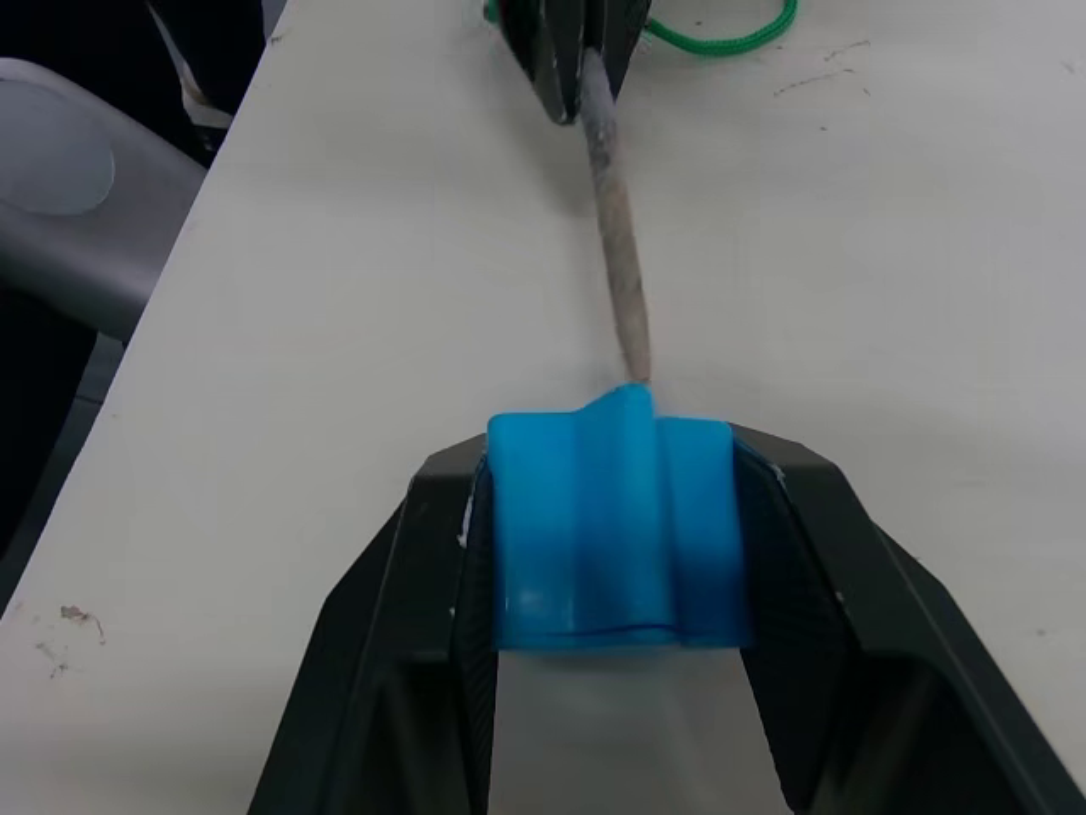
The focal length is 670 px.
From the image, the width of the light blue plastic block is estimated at 1.2 in.
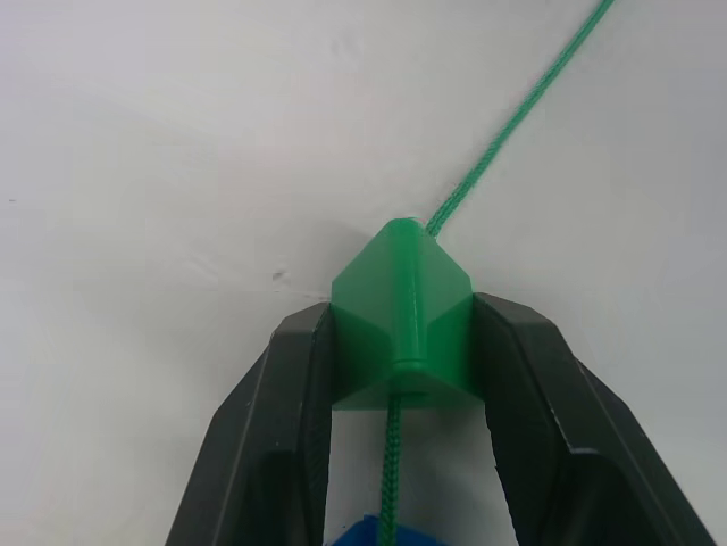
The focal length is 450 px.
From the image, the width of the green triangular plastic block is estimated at 1.1 in.
